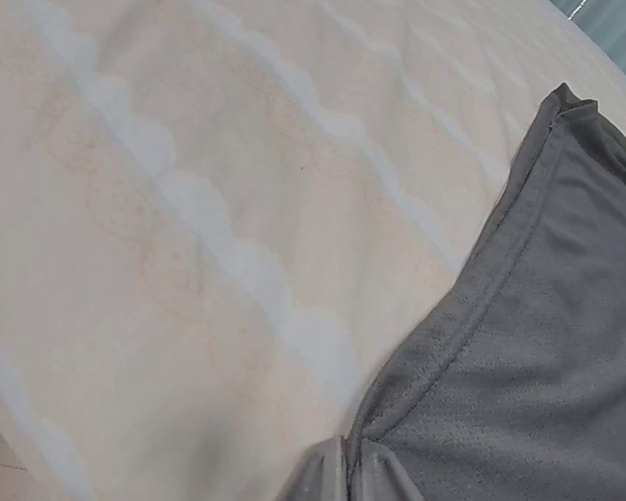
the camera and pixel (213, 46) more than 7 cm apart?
Yes.
